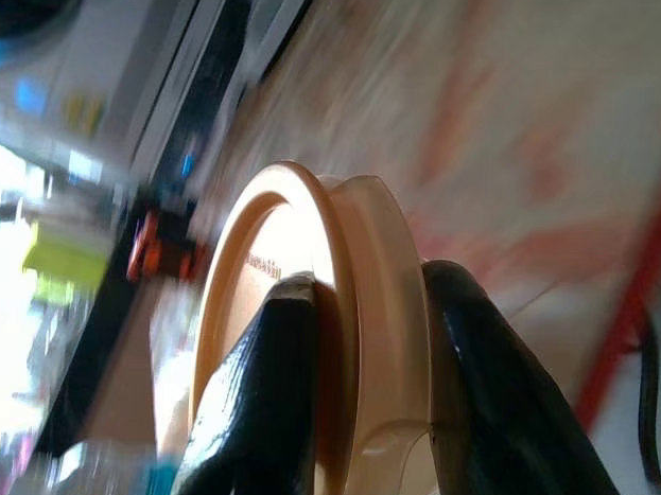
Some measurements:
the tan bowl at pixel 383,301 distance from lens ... 8.1 cm.
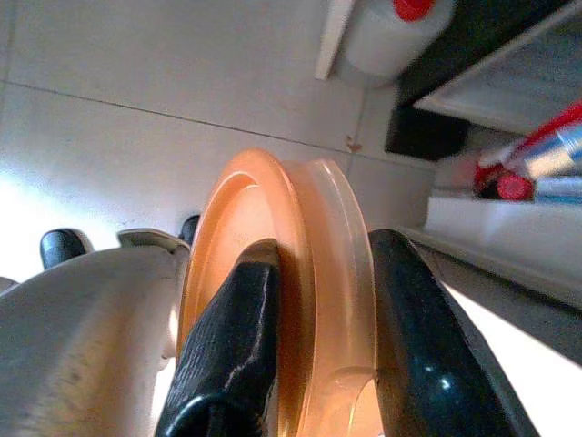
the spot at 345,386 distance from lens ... 7.8 cm.
